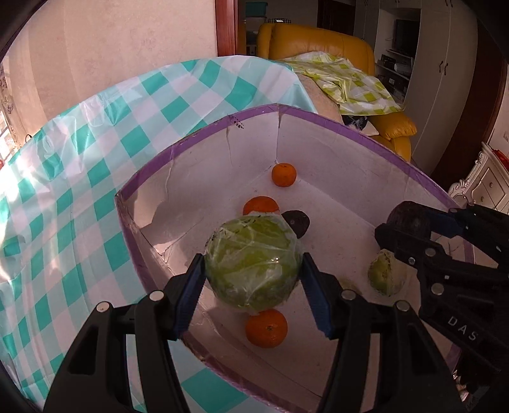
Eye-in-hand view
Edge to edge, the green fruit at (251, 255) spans 5.1 cm.
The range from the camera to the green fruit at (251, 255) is 9.3 cm.
